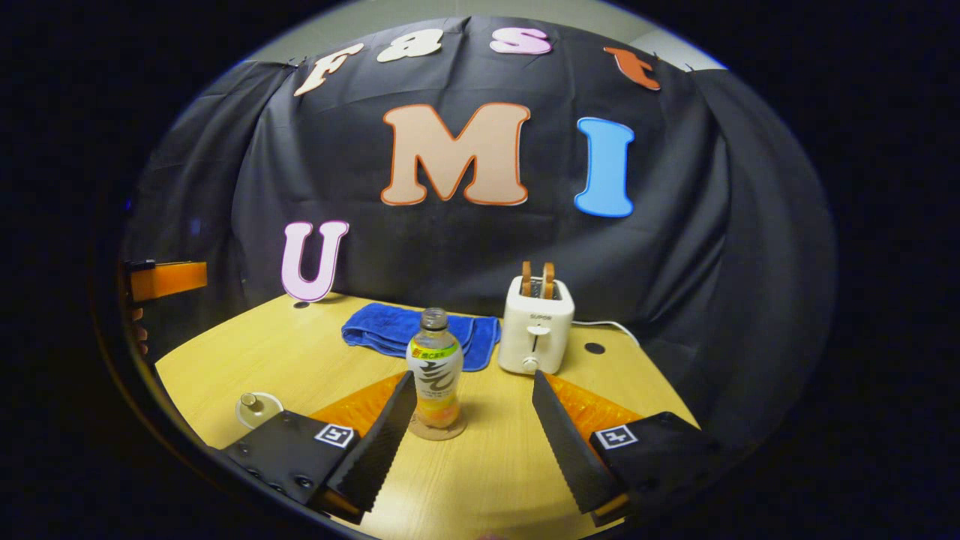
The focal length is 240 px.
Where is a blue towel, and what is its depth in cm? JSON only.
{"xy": [381, 327], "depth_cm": 50.8}
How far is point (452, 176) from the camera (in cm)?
55.2
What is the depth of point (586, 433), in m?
0.073
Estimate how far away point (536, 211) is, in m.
0.560
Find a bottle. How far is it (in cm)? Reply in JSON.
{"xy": [435, 353], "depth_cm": 22.2}
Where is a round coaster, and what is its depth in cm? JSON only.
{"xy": [435, 433], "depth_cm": 26.3}
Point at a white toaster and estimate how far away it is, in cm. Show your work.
Pixel: (538, 317)
Edges: (503, 321), (568, 330)
Size in pixels = √((568 - 503)² + (330 - 321)²) = 66 px
Actual size ≈ 11.4 cm
Distance = focal length × actual size / size in pixels = 240 × 11.4 / 66 = 41.5 cm
